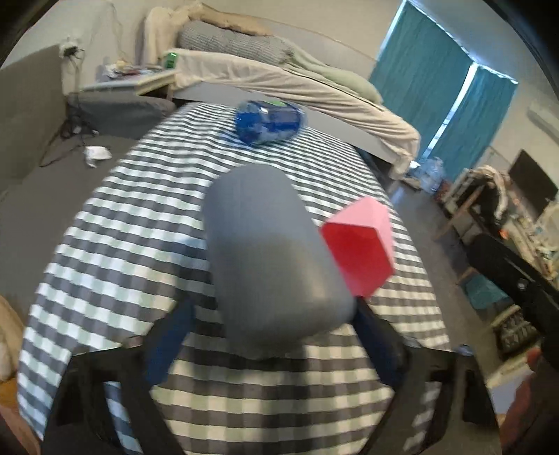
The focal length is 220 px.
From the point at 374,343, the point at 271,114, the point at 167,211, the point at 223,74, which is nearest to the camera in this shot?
the point at 374,343

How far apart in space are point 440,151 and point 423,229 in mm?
2198

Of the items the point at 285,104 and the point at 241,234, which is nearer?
the point at 241,234

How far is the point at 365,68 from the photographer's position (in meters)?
1.917

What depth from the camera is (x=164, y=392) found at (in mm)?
85

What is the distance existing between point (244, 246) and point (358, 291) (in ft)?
0.328

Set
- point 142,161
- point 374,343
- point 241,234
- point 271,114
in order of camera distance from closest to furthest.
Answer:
point 374,343, point 241,234, point 142,161, point 271,114

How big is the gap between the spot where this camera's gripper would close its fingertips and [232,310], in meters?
0.048

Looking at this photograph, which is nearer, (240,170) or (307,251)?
(307,251)

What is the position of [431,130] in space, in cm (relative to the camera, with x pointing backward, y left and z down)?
(-236.6, -252.0, -171.8)

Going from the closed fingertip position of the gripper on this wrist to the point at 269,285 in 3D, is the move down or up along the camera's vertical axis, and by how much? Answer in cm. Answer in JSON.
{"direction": "up", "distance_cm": 1.7}

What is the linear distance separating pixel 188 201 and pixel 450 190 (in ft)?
9.292

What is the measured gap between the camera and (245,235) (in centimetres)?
9.4

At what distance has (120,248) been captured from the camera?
13.1cm

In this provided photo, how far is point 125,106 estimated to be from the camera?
502mm

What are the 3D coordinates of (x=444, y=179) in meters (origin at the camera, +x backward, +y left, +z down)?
(-1.988, -2.196, -0.763)

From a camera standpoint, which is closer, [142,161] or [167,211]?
[167,211]

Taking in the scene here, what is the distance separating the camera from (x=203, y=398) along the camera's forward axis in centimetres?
9.1

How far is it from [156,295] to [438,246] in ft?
6.241

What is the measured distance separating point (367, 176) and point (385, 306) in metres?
0.268

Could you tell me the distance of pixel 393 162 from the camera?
4.498ft

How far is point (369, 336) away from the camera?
7.7 centimetres

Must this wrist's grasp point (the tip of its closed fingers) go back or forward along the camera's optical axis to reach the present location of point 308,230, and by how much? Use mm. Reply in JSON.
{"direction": "back", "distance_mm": 30}

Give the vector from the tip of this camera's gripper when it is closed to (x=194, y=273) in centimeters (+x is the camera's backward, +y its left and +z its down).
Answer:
(-1.1, 5.3, -1.1)

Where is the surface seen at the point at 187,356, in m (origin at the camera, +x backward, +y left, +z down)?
(-0.104, 0.048, 0.067)

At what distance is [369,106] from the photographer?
1.121m

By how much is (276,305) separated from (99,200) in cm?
18.7
